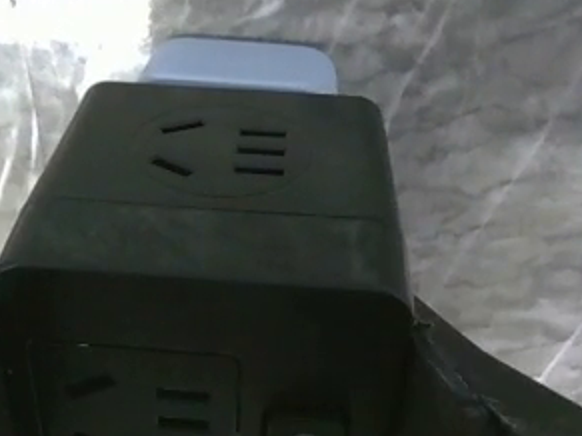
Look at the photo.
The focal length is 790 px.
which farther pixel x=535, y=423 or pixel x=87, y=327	pixel x=87, y=327
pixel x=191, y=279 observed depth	10cm
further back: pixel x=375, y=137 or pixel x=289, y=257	pixel x=375, y=137
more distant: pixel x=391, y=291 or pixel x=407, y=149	pixel x=407, y=149
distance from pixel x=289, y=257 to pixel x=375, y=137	4cm
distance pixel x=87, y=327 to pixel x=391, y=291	4cm
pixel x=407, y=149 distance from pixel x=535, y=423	11cm
